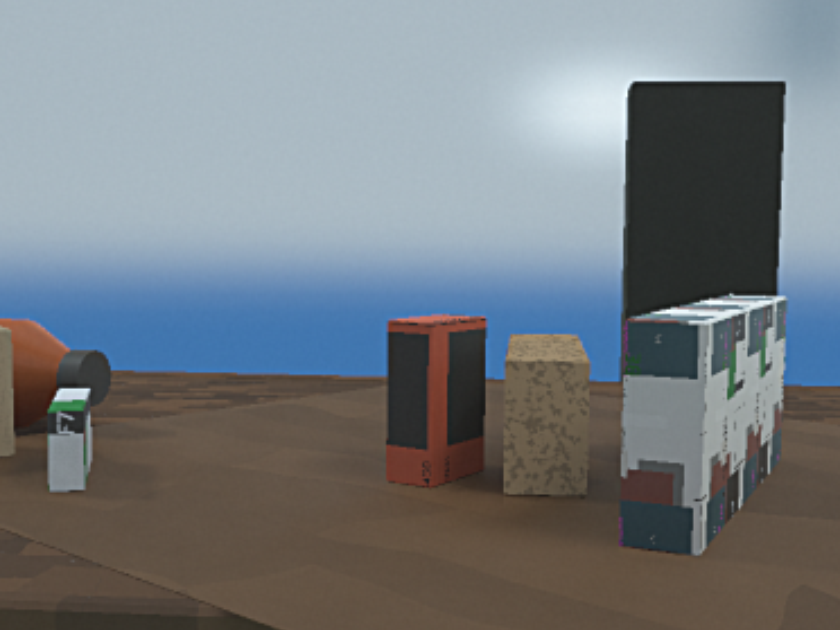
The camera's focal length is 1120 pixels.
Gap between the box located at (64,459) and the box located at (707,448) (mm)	227
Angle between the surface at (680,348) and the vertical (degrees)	0
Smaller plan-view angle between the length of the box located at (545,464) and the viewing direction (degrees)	6
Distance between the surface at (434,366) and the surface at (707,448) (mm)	135
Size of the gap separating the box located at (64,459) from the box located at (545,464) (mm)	176
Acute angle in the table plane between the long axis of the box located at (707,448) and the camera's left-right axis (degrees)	64
